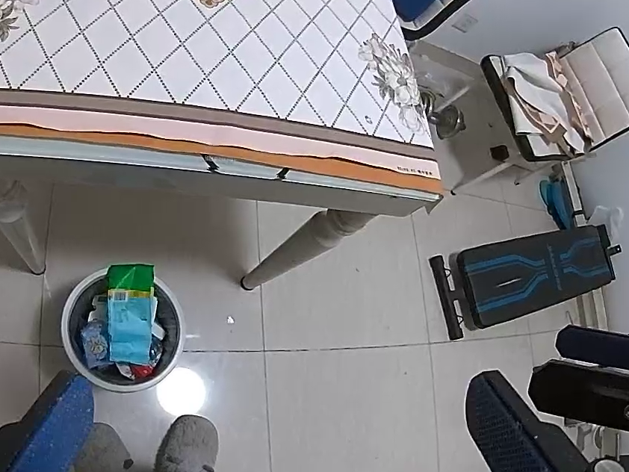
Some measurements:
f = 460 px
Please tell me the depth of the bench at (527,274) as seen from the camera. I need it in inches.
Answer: 62.0
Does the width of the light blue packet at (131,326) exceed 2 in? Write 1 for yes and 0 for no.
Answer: 1
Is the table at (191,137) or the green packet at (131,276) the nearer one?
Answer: table
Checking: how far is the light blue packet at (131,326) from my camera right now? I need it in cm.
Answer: 85.3
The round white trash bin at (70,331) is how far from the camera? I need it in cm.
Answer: 82.4
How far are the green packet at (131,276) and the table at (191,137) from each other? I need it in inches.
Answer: 17.3
